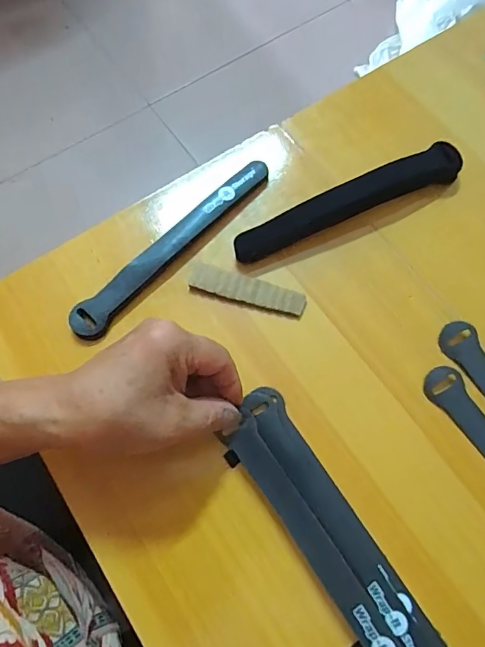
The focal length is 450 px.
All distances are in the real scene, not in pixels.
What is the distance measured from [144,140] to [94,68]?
49.4 centimetres

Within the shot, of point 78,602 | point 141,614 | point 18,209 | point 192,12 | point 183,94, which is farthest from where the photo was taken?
point 192,12

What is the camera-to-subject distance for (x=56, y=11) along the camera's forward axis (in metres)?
1.353

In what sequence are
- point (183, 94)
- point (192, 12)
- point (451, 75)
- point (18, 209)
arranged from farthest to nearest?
point (192, 12), point (183, 94), point (18, 209), point (451, 75)

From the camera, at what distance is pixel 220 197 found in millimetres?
358

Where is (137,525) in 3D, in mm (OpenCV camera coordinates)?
(-66, 127, 286)

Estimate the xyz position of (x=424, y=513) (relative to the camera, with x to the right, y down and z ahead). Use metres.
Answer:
(0.120, 0.126, 0.299)

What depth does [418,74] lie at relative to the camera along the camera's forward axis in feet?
1.358

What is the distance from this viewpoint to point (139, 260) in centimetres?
34.1

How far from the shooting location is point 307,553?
0.281 meters

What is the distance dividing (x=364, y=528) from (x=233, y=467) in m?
0.091

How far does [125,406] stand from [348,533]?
0.165m

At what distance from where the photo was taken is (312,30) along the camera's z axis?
4.010ft

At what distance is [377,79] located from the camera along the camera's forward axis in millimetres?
409

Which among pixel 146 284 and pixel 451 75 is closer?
pixel 146 284

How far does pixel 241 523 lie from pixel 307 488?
4.8 cm

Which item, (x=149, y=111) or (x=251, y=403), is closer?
(x=251, y=403)

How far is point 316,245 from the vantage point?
0.356 meters

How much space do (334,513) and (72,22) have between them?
60.20 inches

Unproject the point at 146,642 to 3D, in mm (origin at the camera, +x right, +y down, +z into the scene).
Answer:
(-56, 187, 265)

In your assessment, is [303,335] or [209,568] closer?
[209,568]

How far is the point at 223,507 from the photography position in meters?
0.291

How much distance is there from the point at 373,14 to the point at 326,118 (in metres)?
1.107
